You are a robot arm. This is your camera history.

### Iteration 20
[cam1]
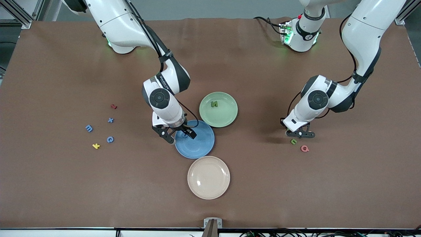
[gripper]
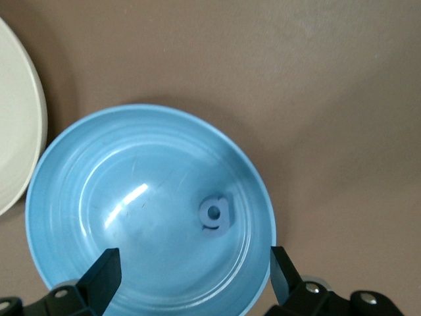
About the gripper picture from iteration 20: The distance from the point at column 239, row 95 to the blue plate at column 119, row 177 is 12.0 cm.

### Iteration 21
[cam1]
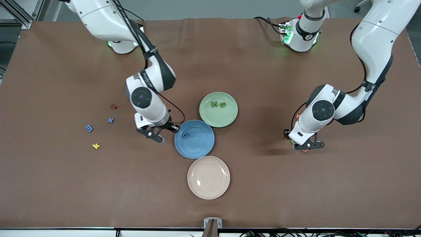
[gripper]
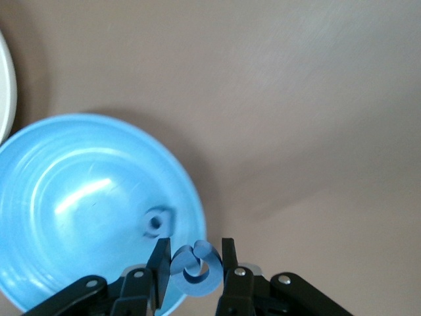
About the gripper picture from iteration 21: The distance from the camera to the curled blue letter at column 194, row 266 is 14.2 cm.
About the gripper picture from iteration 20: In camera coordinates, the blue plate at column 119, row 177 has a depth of 21.5 cm.
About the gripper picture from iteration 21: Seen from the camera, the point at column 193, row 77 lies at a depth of 21.5 cm.
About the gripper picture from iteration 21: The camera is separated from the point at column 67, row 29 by 21.5 cm.
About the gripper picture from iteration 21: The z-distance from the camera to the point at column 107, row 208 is 23.5 cm.
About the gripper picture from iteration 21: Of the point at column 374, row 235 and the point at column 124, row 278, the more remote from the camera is the point at column 374, row 235.
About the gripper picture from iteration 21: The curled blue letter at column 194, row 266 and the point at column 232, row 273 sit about 3.5 cm from each other.
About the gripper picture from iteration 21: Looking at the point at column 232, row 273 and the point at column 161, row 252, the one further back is the point at column 161, row 252.
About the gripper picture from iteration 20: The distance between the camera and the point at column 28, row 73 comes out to 18.7 cm.
